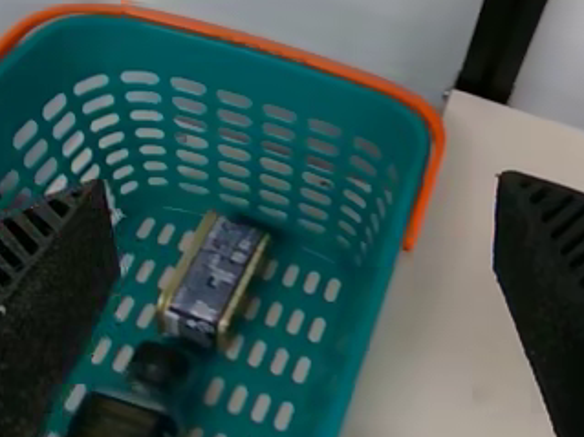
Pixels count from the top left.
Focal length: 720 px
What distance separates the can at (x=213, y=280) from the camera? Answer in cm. 52.3 cm
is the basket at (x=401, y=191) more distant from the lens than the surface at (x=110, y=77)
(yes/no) no
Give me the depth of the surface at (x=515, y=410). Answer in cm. 39.0 cm
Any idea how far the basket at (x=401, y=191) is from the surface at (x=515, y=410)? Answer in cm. 13.7 cm
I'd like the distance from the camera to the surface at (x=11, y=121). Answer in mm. 449 mm
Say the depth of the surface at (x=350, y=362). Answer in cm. 33.5 cm
